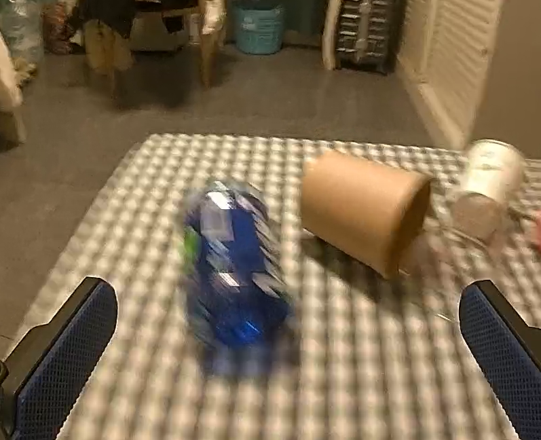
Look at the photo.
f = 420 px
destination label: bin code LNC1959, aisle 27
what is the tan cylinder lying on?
it's lying on the checkered tablecloth.
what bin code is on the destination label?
the bin code is LNC1959.
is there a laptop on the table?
no, there's no laptop on the table.
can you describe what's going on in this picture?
a gripper is reaching over a table with a checkered cloth, where a shiny blue object, a tan cylinder and a white cup-like item are sitting. the shot is a bit blurry from motion. behind the table there's a grey floor with some furniture and a teal bin or basket.
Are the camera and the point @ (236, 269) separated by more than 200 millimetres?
Yes.
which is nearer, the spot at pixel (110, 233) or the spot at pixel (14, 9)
spot at pixel (110, 233)
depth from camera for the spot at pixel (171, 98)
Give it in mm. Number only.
1834
